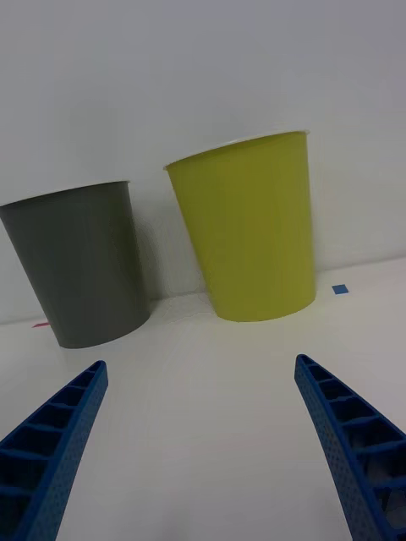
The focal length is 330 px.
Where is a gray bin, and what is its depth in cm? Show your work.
Position in the image: (84, 262)
Opposite edges: (62, 191), (92, 345)
Apparent span = √((92 - 62)² + (345 - 191)²) = 157 px
Physical span ≈ 22.9 cm
Depth = focal length × physical span / apparent span = 330 × 22.9 / 157 = 48.1 cm
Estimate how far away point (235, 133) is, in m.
0.559
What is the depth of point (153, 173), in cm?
59.9
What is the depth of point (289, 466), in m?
0.220
